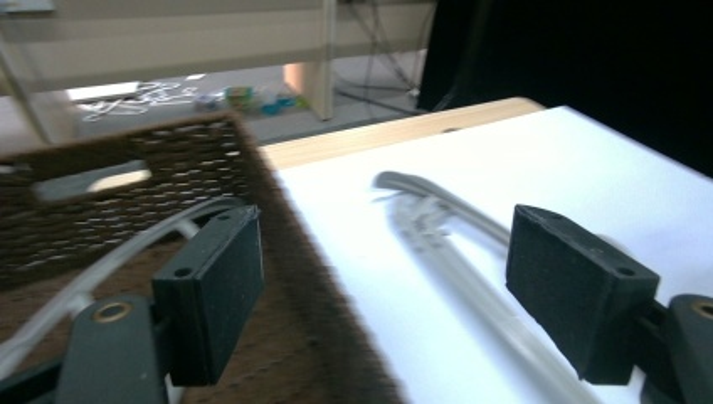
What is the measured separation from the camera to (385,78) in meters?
1.978

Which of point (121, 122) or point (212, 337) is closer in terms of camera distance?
point (212, 337)

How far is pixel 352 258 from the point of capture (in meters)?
0.366

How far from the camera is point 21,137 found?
1.498 meters

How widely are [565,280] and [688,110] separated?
43.45 inches

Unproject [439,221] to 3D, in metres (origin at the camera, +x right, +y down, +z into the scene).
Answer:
(0.098, 0.024, 0.417)

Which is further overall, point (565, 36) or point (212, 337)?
point (565, 36)

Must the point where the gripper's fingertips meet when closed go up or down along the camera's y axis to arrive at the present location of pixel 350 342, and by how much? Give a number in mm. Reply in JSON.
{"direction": "down", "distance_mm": 68}

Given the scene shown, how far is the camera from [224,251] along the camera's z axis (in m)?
0.076

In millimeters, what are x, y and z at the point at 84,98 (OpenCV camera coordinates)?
(-1299, -492, 1736)

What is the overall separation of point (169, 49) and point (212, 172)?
120.3 cm

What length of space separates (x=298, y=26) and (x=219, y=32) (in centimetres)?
31.2

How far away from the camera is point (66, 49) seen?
3.833ft

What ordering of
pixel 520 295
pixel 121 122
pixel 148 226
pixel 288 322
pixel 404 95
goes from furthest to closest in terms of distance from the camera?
pixel 404 95
pixel 121 122
pixel 148 226
pixel 288 322
pixel 520 295

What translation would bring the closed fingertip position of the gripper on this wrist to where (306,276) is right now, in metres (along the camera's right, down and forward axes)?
(-0.042, 0.043, 0.126)

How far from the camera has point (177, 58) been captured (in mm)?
1335

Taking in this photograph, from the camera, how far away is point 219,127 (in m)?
0.336

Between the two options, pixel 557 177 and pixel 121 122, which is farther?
pixel 121 122

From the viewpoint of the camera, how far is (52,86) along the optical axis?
1.217 meters

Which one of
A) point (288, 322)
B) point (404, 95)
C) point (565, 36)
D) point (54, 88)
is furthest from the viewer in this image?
point (404, 95)

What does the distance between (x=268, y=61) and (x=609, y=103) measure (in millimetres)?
1219

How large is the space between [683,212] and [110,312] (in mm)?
614

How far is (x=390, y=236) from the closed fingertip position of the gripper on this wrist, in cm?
28.4

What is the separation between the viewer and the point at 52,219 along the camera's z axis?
0.306 metres

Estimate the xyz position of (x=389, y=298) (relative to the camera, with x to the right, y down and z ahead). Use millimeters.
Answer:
(32, 90, 332)

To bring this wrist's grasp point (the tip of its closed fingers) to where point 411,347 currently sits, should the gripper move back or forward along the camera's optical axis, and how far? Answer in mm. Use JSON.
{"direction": "forward", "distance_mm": 185}

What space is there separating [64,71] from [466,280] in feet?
4.807
